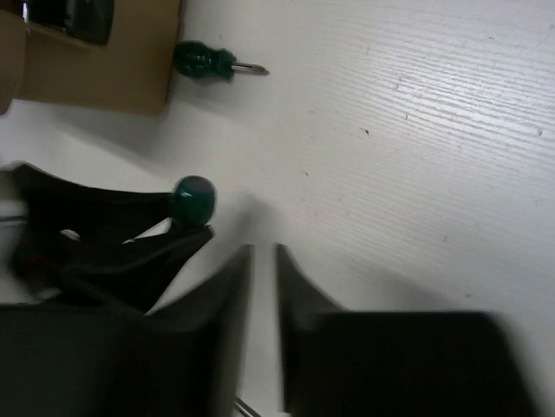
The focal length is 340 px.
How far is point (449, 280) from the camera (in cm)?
24.2
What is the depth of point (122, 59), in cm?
30.5
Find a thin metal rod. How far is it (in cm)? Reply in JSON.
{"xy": [241, 67], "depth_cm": 31.6}
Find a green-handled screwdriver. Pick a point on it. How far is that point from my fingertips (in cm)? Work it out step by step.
Where the fingertips would meet: at (263, 251), depth ≈ 14.9 cm
Green-handled screwdriver: at (195, 60), depth ≈ 31.6 cm
Ahead = object depth − fingertip depth = 31.6 − 14.9 = 16.7 cm
Right of the fingertips ≈ -7.1 cm
Down from the fingertips ≈ -16.0 cm
Straight-line distance = √(ahead² + right² + down²) = √(16.7² + (-7.1)² + (-16.0)²) = 24.2 cm
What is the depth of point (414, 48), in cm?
24.2
